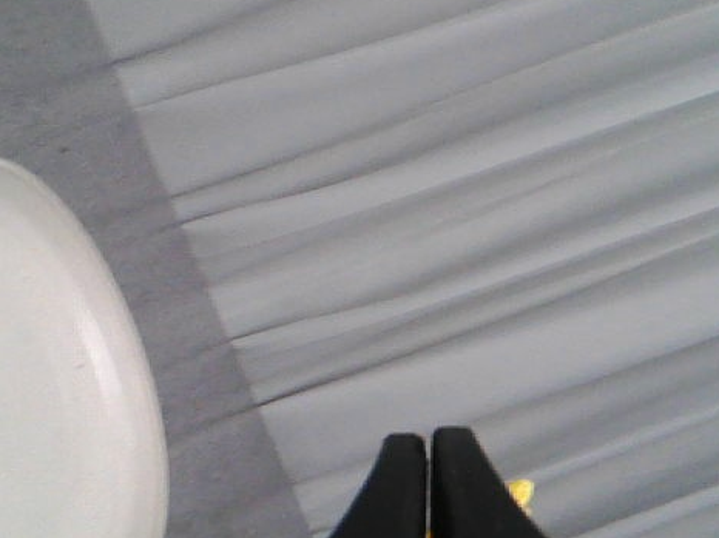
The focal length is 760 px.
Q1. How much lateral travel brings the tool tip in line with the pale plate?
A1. left: 16.9 cm

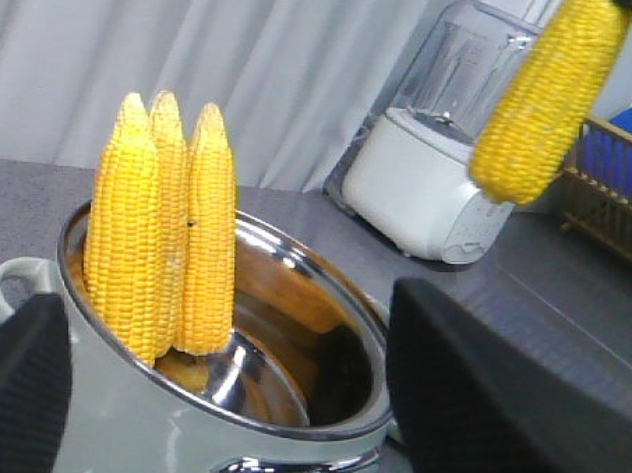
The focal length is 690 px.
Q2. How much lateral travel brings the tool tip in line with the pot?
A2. right: 1.9 cm

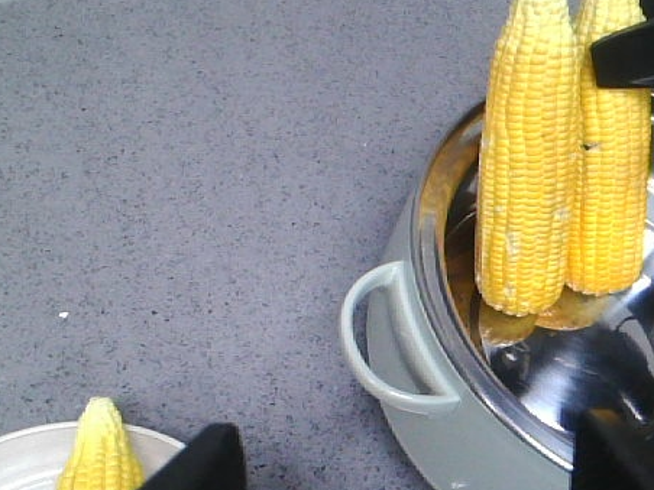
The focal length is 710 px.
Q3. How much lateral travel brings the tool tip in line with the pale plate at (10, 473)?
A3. left: 19.1 cm

